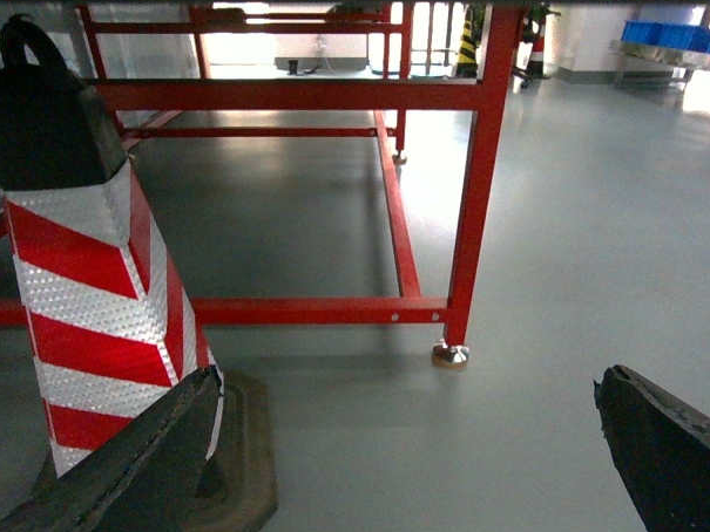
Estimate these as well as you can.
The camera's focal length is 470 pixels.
the point at 100,455 vs the point at 83,304 nearer:
point at 100,455
the point at 35,103 observed depth (centimeters):
47
the point at 440,342 camera depth (centimeters):
102
the point at 59,457 camera range (centimeters):
60
the point at 289,463 camera range (centimeters):
79
